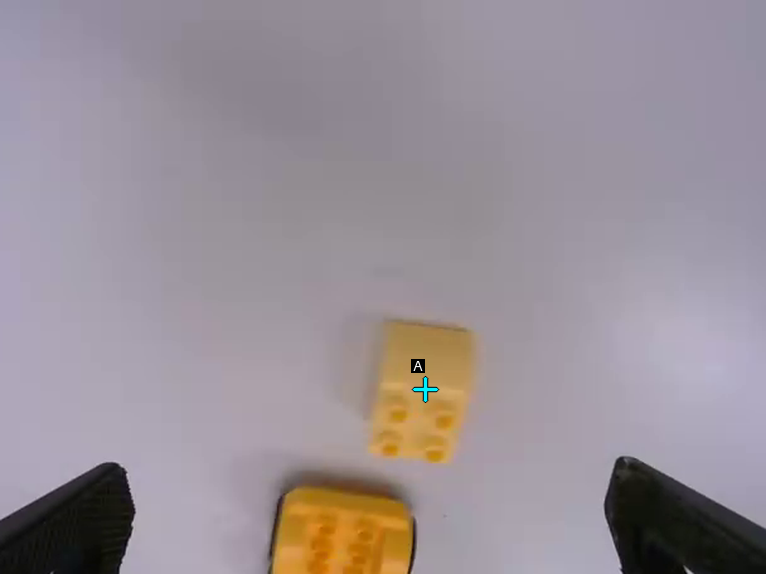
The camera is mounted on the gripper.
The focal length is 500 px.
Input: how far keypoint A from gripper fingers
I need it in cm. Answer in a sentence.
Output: I'd put it at 7.6 centimetres.
